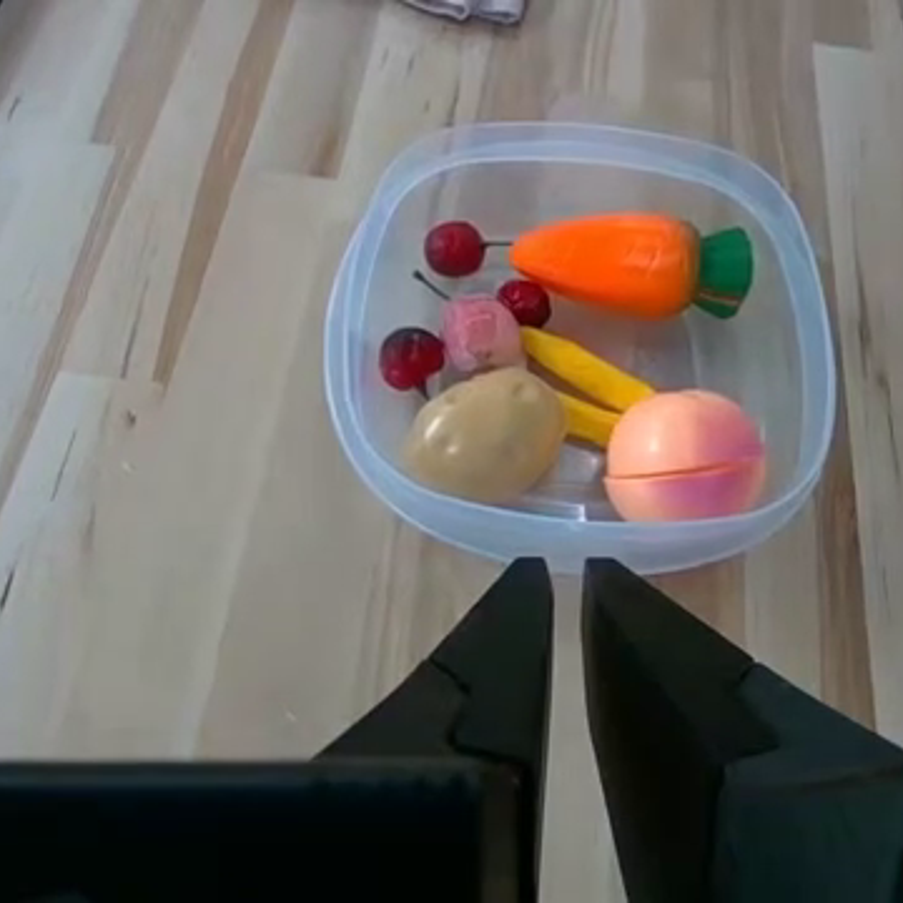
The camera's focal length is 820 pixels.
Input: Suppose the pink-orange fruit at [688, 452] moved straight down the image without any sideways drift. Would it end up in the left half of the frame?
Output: no
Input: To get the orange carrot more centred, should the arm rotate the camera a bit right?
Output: yes
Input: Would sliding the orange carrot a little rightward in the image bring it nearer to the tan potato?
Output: no
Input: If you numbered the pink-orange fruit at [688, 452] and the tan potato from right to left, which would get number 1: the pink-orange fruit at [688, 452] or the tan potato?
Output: the pink-orange fruit
